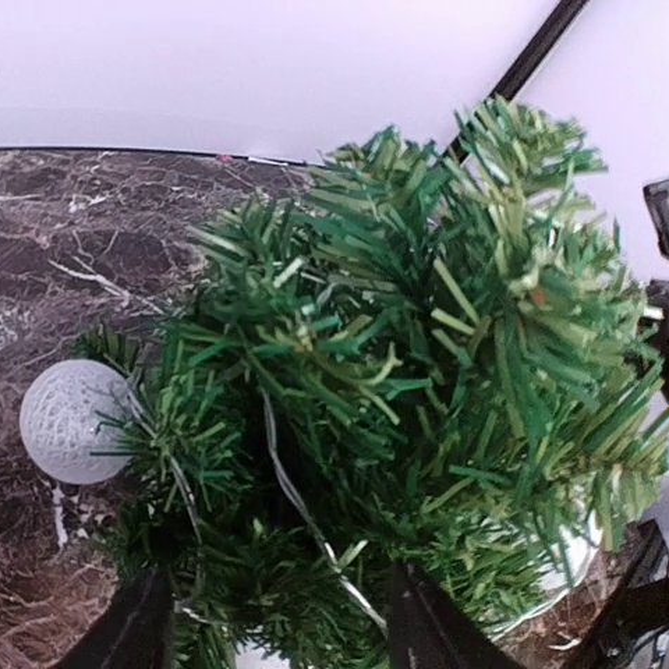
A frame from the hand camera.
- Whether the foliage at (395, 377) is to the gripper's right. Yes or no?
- yes
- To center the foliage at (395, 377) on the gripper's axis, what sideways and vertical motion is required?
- right 0.024 metres and up 0.039 metres
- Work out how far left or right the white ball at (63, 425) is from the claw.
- left 0.077 metres
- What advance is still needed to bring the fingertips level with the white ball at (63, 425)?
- 0.069 metres
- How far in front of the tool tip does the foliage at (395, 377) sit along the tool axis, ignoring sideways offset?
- 0.024 metres
